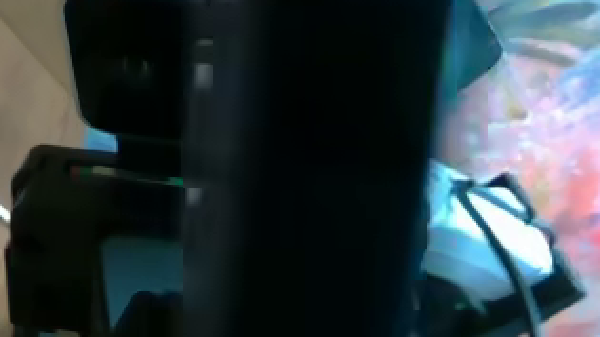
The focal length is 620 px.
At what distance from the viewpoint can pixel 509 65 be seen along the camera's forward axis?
1.11 m

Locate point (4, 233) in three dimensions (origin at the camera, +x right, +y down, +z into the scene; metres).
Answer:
(-0.323, 0.074, 0.643)

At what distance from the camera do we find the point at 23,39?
2.853 ft

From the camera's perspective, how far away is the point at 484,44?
22.8cm

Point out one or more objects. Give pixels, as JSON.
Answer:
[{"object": "phone", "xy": [336, 105]}]

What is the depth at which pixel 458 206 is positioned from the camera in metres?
0.36

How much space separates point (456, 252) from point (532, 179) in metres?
1.01

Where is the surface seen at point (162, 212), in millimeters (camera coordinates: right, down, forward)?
(-36, 12, 160)

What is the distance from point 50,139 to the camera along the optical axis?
0.82 metres

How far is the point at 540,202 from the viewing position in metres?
1.36

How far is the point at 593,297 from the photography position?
1622 millimetres

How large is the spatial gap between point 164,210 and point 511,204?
0.34m

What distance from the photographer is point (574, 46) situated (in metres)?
1.11
